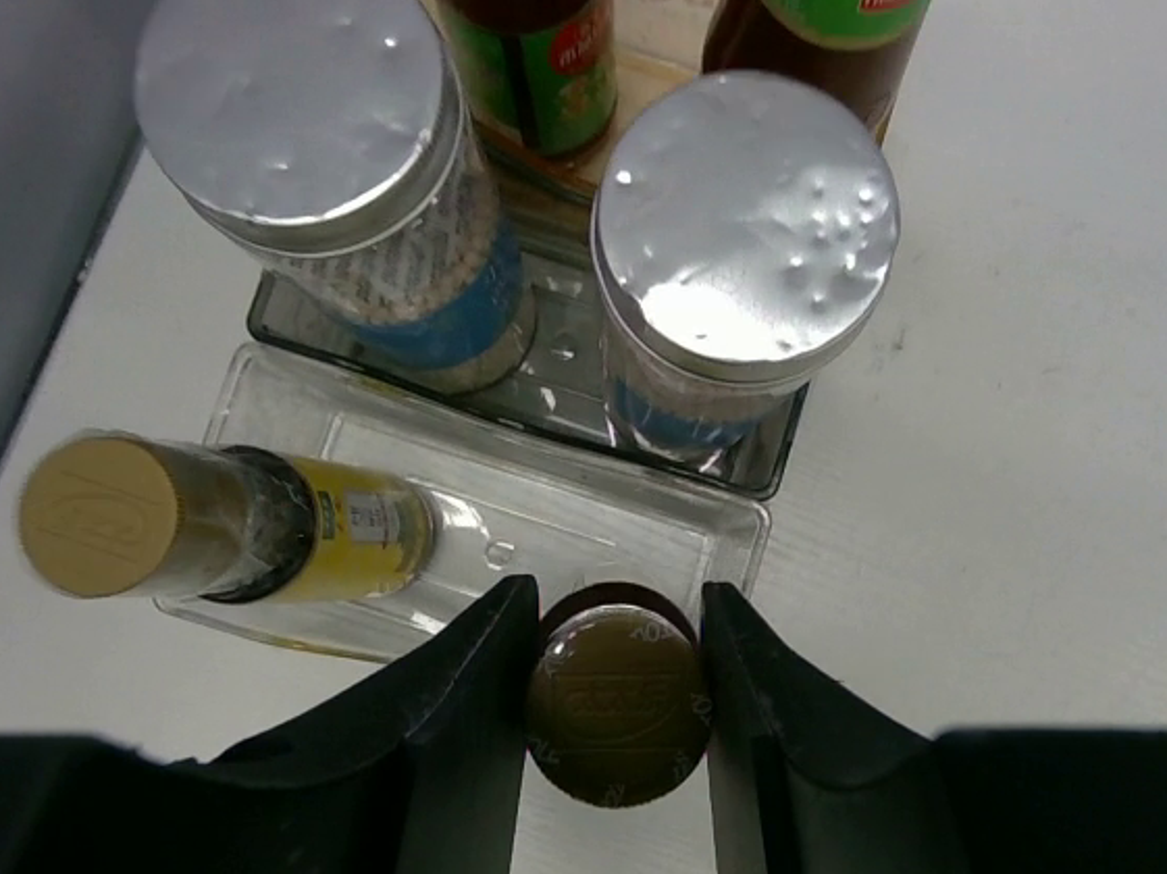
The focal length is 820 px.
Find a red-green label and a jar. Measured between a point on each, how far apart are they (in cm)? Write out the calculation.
Red-green label: at (541, 86), depth: about 24.1 cm
Jar: at (306, 117), depth: about 14.5 cm
Offset in the image plane: about 6.3 cm
Depth offset = 24.1 - 14.5 = 9.6 cm
Total distance = sqrt(offset in the image plane^2 + depth offset^2) = sqrt(6.3^2 + 9.6^2) = 11.5 cm
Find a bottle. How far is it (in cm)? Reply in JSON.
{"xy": [841, 42], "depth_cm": 17.4}
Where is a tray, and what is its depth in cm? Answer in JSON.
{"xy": [568, 517], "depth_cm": 29.5}
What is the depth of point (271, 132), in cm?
14.4
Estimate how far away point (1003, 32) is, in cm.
31.8
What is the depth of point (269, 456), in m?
0.180
